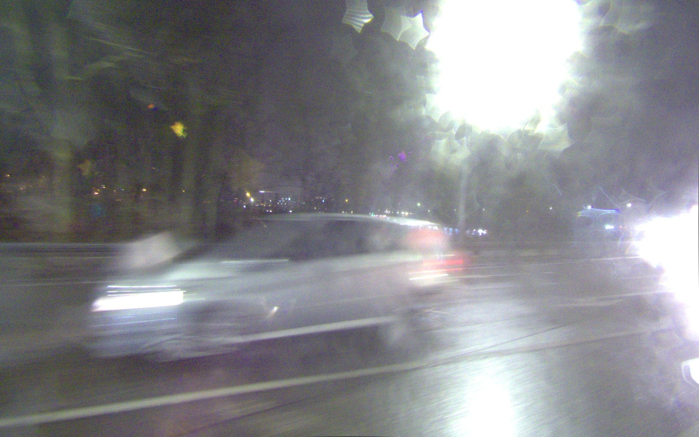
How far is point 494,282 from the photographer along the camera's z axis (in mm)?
9107

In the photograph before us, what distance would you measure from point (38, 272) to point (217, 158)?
21.6 feet

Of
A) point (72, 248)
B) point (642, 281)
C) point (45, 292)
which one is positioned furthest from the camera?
point (642, 281)

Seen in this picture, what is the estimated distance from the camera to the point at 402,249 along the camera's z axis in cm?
484

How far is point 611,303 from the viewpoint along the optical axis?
6.94m

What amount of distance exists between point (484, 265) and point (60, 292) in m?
12.5

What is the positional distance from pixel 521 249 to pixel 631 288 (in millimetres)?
6798

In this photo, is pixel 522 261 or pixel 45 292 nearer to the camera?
pixel 45 292

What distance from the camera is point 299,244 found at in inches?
169

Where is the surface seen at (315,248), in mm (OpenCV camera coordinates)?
(-522, 370, 5114)

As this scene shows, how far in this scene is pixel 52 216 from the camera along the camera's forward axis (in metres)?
11.8

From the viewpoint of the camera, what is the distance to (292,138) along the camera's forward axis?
14294 mm

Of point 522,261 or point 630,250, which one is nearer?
point 522,261

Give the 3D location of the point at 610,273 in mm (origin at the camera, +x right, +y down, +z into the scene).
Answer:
(8239, 1602, 11430)

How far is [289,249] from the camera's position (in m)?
4.21

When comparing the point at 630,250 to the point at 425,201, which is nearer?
the point at 630,250

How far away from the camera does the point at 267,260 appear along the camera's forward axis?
4.11m

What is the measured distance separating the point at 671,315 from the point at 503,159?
17.5m

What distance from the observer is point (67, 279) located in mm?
8203

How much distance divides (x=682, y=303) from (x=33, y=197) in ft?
57.6

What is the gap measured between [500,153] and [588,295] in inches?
679

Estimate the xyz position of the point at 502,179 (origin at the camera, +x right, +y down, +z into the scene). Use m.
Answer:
(9.74, -2.57, 23.20)

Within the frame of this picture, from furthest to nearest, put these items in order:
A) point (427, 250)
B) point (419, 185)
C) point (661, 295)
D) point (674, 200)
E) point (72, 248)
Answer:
point (674, 200)
point (419, 185)
point (72, 248)
point (661, 295)
point (427, 250)
